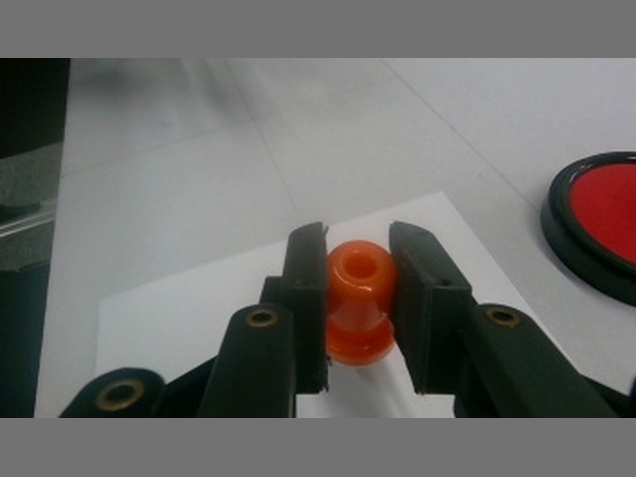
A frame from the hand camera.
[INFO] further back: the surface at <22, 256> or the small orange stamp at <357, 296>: The surface at <22, 256>.
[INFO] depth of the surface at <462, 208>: 167 mm.
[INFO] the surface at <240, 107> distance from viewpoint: 232 mm.
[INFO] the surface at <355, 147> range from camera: 199 mm.
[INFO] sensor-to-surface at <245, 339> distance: 62 mm.
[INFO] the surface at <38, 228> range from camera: 1141 mm.
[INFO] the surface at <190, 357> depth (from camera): 136 mm.
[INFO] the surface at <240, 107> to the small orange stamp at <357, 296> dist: 184 mm.
